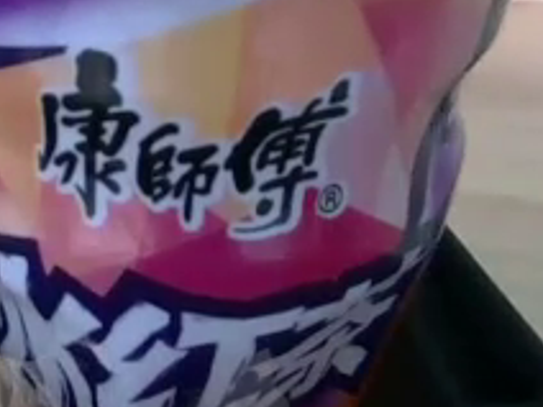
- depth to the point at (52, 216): 0.071 m.
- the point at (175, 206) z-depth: 0.070 m.
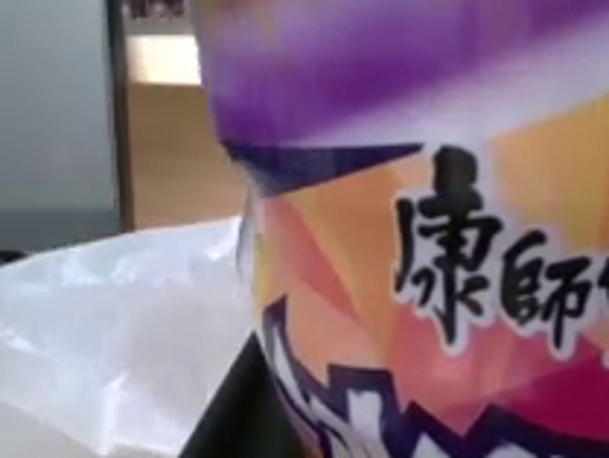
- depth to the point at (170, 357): 0.181 m.
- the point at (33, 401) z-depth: 0.170 m.
